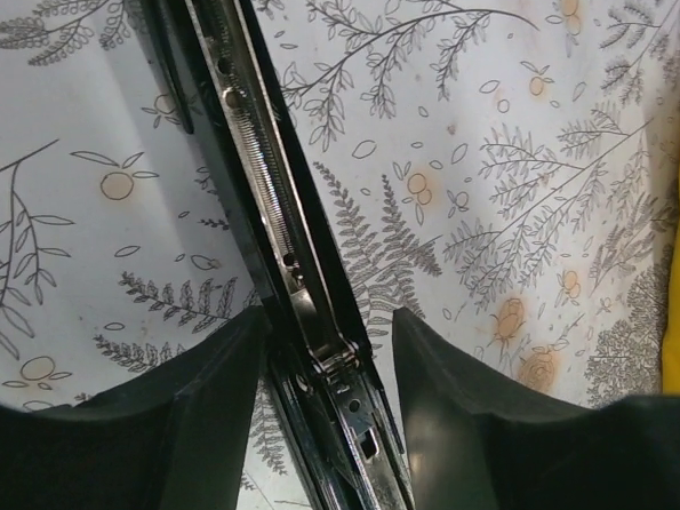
- So how far away from us is the spot at pixel <324, 441> in this picture? I need it in m. Roughly is fine. Digits only.
= 0.15
- Nearer to camera: the spot at pixel <309, 116>, or the spot at pixel <418, 285>?
= spot at pixel <309, 116>
- Using depth, how far is the spot at pixel <609, 104> from the spot at pixel <678, 7>? I need it in m. Roughly is fine. Digits only.
= 0.08
- Depth reading at the spot at pixel <319, 172>? I need it in m. Roughly is fine. Digits only.
= 0.16
- Looking at this photo, what's the depth of the spot at pixel <678, 7>? I need it in m. Roughly is fine. Digits only.
= 0.24
- Which is the more faraway one, the spot at pixel <261, 353> or the spot at pixel <609, 104>?
= spot at pixel <609, 104>
- Estimate, in the real 3D scene, the distance from the spot at pixel <418, 285> to the spot at pixel <261, 353>. I need it in m. Roughly is fine. Digits only.
= 0.07
- Estimate the distance that separates the spot at pixel <324, 441> and the spot at pixel <319, 172>. I need it in m. Roughly is fine. Digits only.
= 0.09
